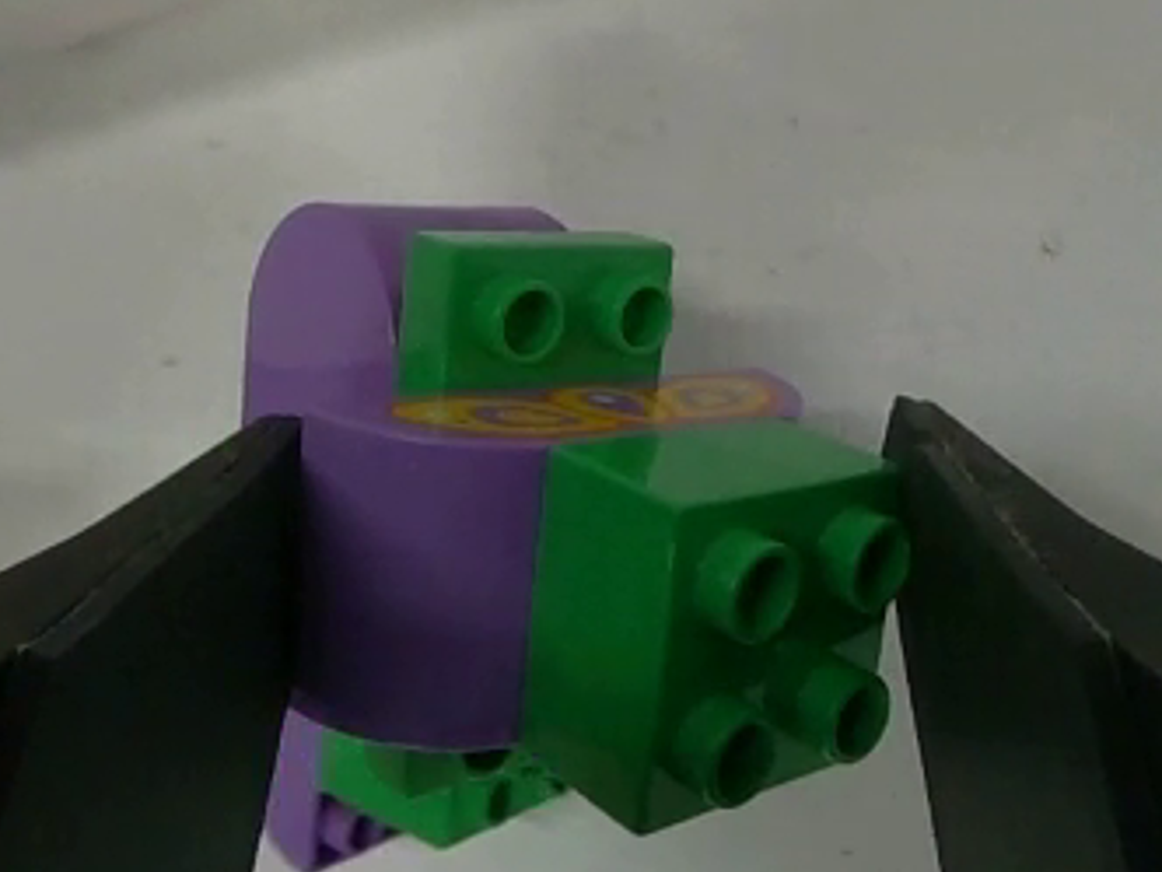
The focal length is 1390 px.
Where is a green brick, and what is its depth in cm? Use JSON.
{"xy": [428, 793], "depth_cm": 20.7}
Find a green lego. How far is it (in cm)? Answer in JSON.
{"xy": [719, 565], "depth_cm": 11.7}
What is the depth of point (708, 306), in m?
0.222
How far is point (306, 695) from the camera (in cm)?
13.8
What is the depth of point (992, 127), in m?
0.195
